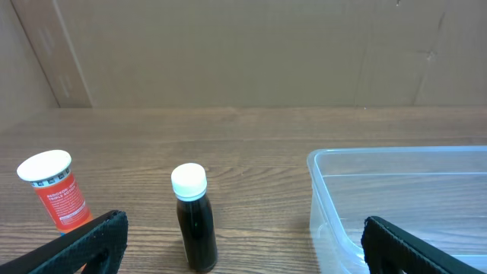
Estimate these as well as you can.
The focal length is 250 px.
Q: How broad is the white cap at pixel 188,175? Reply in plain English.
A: A grasp on the white cap at pixel 188,175 requires a jaw opening of about 2.8 cm.
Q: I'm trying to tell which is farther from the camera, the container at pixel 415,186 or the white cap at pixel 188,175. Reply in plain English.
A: Between the container at pixel 415,186 and the white cap at pixel 188,175, the object deeper in the scene is the container.
